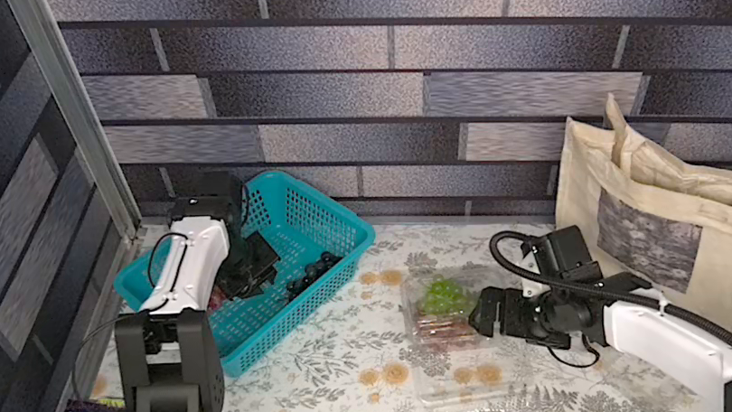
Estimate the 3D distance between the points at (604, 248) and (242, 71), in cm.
65.6
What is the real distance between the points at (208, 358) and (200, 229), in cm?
18.8
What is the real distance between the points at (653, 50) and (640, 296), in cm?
52.2
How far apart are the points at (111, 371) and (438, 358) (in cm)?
51.7
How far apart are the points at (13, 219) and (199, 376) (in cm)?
44.7
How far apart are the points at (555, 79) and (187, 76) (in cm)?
59.2
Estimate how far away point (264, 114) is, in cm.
110.3
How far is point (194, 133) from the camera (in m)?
1.128
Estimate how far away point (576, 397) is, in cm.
100.5
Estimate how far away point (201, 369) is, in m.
0.683
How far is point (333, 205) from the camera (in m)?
1.123
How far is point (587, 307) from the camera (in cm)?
71.2
